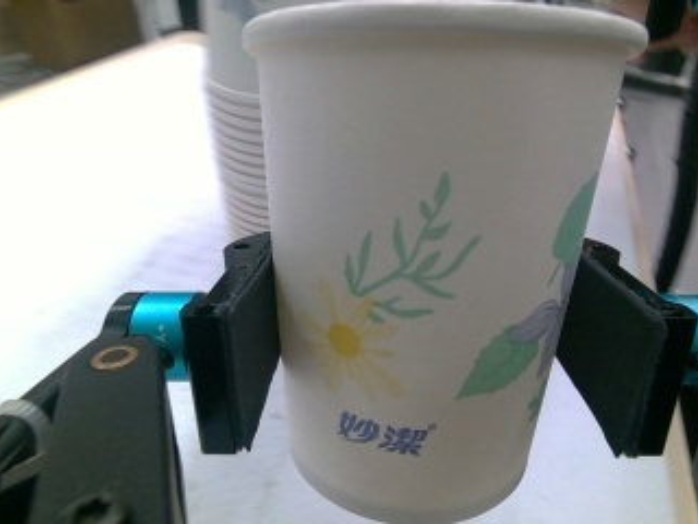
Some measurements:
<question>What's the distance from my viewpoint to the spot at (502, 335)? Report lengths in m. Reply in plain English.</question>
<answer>The distance between the lens and the spot at (502, 335) is 0.071 m.</answer>
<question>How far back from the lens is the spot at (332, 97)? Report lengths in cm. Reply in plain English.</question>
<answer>The z-distance from the camera to the spot at (332, 97) is 6.2 cm.</answer>
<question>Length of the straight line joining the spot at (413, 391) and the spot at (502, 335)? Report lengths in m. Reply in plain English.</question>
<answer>The straight-line distance between the spot at (413, 391) and the spot at (502, 335) is 0.017 m.</answer>
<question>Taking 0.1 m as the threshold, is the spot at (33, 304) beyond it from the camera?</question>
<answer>yes</answer>
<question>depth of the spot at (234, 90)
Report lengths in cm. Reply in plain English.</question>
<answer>The spot at (234, 90) sits 19.5 cm from the camera.</answer>
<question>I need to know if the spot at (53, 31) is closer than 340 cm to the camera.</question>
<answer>yes</answer>
